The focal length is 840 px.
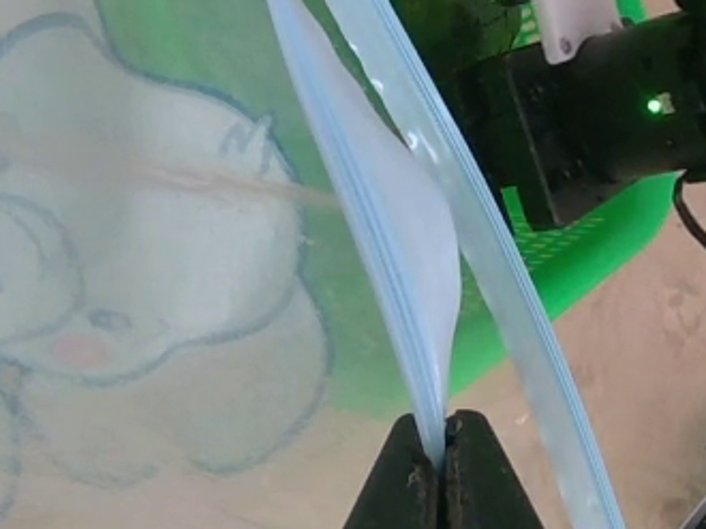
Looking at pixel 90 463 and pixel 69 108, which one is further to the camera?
pixel 90 463

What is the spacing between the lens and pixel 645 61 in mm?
270

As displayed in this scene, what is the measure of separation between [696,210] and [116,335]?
44.9cm

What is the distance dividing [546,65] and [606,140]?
0.115ft

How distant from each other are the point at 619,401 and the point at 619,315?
0.052m

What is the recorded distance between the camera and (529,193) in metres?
0.294

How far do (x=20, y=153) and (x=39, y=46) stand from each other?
3.5 cm

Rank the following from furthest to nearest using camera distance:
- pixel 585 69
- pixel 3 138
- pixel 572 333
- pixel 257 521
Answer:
pixel 572 333
pixel 257 521
pixel 585 69
pixel 3 138

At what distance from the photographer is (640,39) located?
0.274 meters

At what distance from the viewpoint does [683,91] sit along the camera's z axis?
0.260 meters

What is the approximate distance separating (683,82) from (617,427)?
29.3 centimetres

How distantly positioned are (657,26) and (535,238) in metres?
0.125

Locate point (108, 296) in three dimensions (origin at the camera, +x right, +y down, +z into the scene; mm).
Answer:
(-78, 10, 278)

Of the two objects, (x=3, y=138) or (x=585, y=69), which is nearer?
(x=3, y=138)

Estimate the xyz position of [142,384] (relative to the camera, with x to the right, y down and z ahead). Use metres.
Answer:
(-0.071, 0.040, 0.296)

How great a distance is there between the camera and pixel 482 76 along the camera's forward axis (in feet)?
0.949

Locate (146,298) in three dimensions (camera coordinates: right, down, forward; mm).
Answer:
(-67, 10, 282)

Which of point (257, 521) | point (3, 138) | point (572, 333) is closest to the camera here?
point (3, 138)

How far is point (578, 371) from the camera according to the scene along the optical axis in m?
0.487

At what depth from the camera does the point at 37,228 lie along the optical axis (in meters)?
0.268

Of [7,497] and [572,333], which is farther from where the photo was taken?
[572,333]

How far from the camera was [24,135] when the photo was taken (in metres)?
0.265

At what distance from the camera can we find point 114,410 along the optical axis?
0.974 feet
